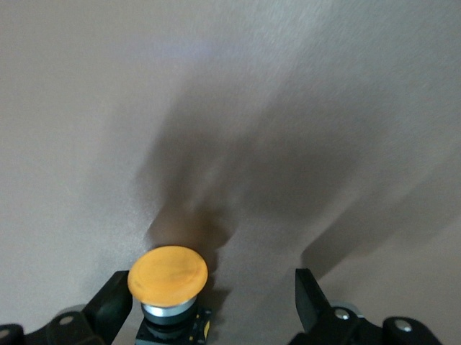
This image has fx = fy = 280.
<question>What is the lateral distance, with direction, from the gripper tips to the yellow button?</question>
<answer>0.019 m to the left.</answer>
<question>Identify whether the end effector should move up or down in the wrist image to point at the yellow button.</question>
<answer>Up.</answer>
